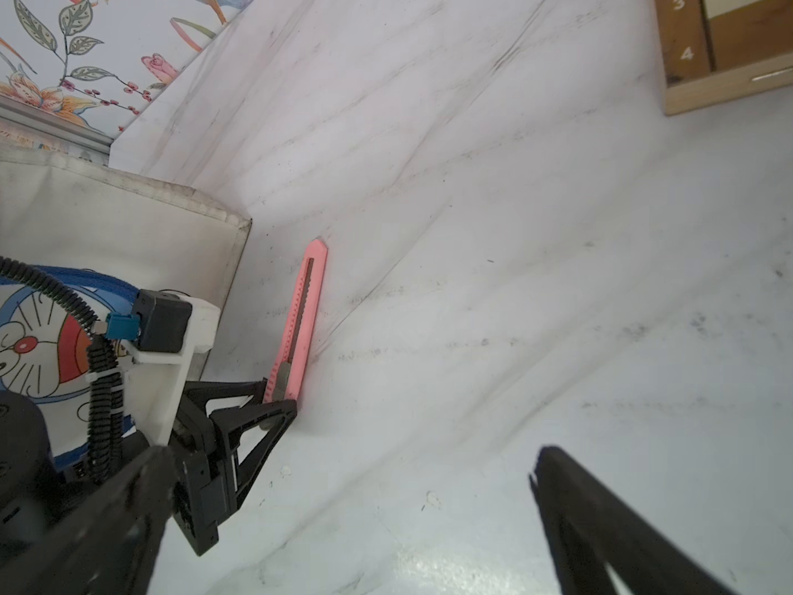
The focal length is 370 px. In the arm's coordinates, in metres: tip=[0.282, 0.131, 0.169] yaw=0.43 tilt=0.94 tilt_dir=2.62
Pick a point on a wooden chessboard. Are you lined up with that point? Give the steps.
Wooden chessboard: at (773, 10)
Going straight down, the gripper lands at: (524, 413)
Error right in the picture ≈ 0.122 m
Error up in the picture ≈ 0.158 m
Picture right, in the arm's axes = (cos(yaw), sin(yaw)) = (cos(0.43), sin(0.43)) = (0.909, 0.417)
Picture up, in the arm's axes = (-sin(yaw), cos(yaw)) = (-0.417, 0.909)
Move = error right × picture right + error up × picture up = 0.122 × (0.909, 0.417) + 0.158 × (-0.417, 0.909) = (0.045, 0.194) m
New position = tip + move = (0.282, 0.131) + (0.045, 0.194) = (0.327, 0.325) m
Length of the move = √(0.045² + 0.194²) = 0.199 m
Lined up (within 0.02 m)? 0.199 ≥ 0.02, so no
